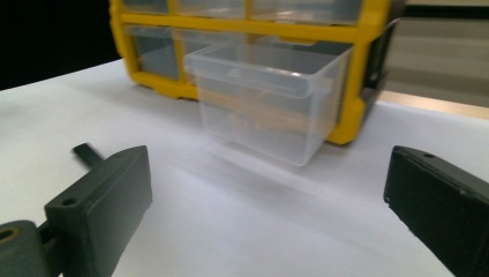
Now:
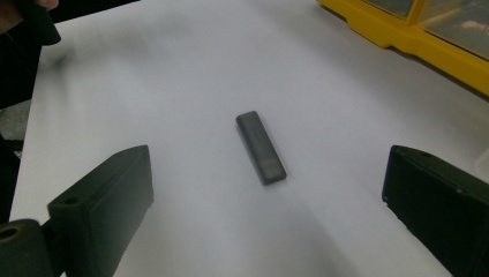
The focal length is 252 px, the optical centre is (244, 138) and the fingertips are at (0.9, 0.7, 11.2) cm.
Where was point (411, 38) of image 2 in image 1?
[185, 89]
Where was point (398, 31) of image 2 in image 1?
[178, 87]
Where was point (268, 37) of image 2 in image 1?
[98, 106]
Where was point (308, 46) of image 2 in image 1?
[129, 106]
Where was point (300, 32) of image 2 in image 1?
[123, 100]
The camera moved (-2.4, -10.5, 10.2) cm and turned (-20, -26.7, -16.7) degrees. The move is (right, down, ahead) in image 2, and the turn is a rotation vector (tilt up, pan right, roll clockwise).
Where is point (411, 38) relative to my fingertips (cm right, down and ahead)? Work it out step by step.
Same point in image 1: (185, 89)
Lens distortion: small
Without the rotation = (185, 89) rotated by (20, 26.7, 16.7) degrees = (339, -15)
Disparity in x = 339 - 411 = -72 px
Pixels from centre = 339 - 244 = 95 px
Depth = (focal length * move right - pixels from centre * move ahead) / disparity = (252 * (-2.4) - 95 * 10.2) / (-72) = (-604.8 - 969) / (-72) = -1573.8 / (-72) = 21.9 cm
Right of the camera ~ 14.7 cm
Down from the camera ~ -8.7 cm
Offset = (right, down, depth) - fingertips = (14.7, -8.7, 21.9) - (0.9, 0.7, 11.2) = (13.8, -9.4, 10.7) cm
Between the fingers? no
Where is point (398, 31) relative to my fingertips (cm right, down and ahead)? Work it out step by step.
Same point in image 1: (178, 87)
Lens distortion: small
Without the rotation = (178, 87) rotated by (20, 26.7, 16.7) degrees = (332, -19)
Disparity in x = 332 - 398 = -66 px
Pixels from centre = 332 - 244 = 88 px
Depth = (focal length * move right - pixels from centre * move ahead) / disparity = (252 * (-2.4) - 88 * 10.2) / (-66) = (-604.8 - 897.6) / (-66) = -1502.4 / (-66) = 22.8 cm
Right of the camera ~ 14.2 cm
Down from the camera ~ -9.7 cm
Offset = (right, down, depth) - fingertips = (14.2, -9.7, 22.8) - (0.9, 0.7, 11.2) = (13.3, -10.4, 11.6) cm
Between the fingers? no
